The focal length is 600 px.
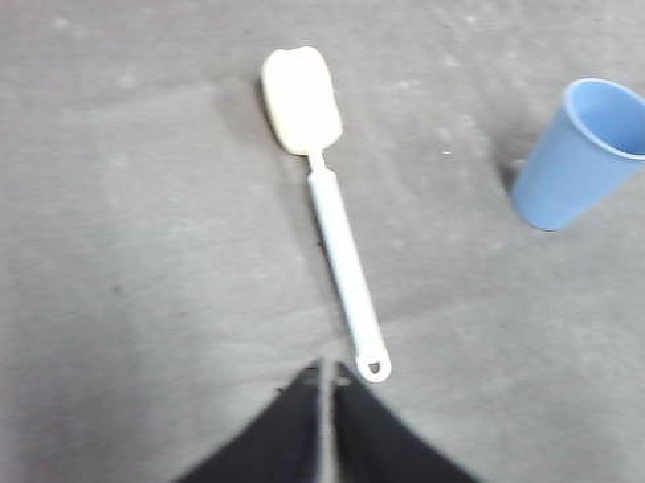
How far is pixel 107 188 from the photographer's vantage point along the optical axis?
428 millimetres

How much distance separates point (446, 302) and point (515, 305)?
0.059m

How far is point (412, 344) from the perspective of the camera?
0.417 meters

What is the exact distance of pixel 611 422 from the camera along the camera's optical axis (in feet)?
1.390

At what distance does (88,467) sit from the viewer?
322mm

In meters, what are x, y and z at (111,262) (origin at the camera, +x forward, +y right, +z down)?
(0.396, -0.138, 0.014)

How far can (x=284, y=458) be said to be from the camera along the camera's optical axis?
0.087 m

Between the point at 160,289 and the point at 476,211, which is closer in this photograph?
the point at 160,289

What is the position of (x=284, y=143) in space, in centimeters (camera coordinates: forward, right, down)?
(47.7, -3.0, -7.7)

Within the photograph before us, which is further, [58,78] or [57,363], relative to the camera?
[58,78]

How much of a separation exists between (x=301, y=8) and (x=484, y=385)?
405 mm

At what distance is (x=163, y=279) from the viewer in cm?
39.8

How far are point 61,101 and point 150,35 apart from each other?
4.31 inches

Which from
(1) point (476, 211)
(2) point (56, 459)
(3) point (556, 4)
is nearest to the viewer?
(2) point (56, 459)

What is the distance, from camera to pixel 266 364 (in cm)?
38.1

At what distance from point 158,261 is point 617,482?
0.341 meters

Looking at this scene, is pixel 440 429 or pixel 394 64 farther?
pixel 394 64

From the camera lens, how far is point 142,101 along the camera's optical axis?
483 millimetres

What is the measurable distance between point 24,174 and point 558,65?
543 millimetres

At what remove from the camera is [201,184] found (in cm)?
45.1

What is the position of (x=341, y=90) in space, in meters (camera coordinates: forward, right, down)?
(0.552, 0.017, -0.137)

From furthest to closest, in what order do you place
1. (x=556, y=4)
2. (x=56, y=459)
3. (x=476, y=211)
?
(x=556, y=4)
(x=476, y=211)
(x=56, y=459)

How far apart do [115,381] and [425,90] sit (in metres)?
0.392
